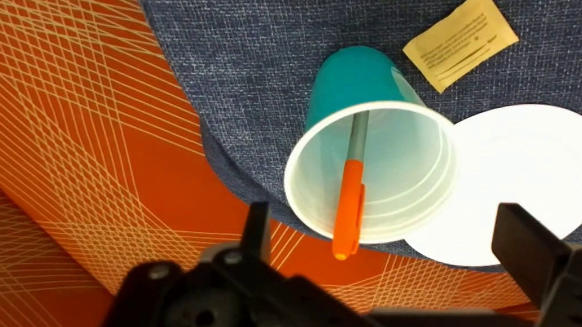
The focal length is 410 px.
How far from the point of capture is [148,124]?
25.03 inches

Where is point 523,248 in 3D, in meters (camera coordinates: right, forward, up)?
(0.077, 0.135, -0.028)

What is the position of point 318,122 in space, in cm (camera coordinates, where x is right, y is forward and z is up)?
(1.3, 20.5, 2.0)

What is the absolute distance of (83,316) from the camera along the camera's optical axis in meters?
0.799

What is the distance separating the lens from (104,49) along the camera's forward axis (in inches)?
22.45

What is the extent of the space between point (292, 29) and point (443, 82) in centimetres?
12.1

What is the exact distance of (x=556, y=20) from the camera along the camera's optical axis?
0.938 feet

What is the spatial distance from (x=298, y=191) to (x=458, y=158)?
0.288 feet

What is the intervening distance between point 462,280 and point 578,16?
692 mm

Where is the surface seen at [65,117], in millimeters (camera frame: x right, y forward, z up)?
(-337, 631, 69)

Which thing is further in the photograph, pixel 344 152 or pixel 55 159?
pixel 55 159

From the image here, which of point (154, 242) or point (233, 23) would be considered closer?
point (233, 23)

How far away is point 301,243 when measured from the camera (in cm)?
80.0

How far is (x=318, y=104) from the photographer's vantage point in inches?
9.17

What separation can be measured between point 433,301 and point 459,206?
0.597 m

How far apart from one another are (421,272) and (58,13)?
0.764 m

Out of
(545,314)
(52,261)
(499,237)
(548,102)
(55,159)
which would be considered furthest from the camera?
(52,261)

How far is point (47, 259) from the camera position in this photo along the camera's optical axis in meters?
0.758

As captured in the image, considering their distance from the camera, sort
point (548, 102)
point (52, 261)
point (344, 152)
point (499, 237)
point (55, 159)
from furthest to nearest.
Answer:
1. point (52, 261)
2. point (55, 159)
3. point (548, 102)
4. point (344, 152)
5. point (499, 237)

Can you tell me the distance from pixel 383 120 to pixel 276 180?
11.3 cm

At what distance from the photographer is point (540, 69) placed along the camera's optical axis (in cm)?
30.8

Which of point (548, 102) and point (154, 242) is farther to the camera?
point (154, 242)

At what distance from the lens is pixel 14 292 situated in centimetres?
69.8
